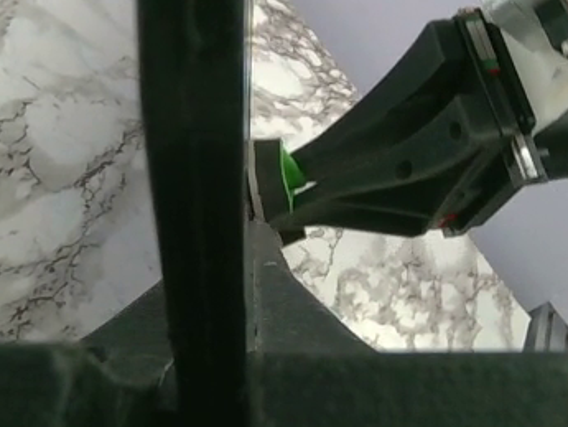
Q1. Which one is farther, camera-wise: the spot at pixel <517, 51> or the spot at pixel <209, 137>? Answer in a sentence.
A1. The spot at pixel <517, 51> is further away.

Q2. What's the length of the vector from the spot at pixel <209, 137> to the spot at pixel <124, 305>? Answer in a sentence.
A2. They're about 0.271 metres apart.

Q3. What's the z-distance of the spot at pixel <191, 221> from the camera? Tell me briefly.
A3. About 0.050 metres from the camera.

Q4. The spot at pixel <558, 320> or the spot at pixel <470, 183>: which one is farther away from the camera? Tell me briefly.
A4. Farther: the spot at pixel <558, 320>

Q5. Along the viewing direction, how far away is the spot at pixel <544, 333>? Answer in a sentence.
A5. That's 0.655 metres.

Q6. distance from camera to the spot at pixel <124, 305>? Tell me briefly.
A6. Estimated at 0.304 metres.

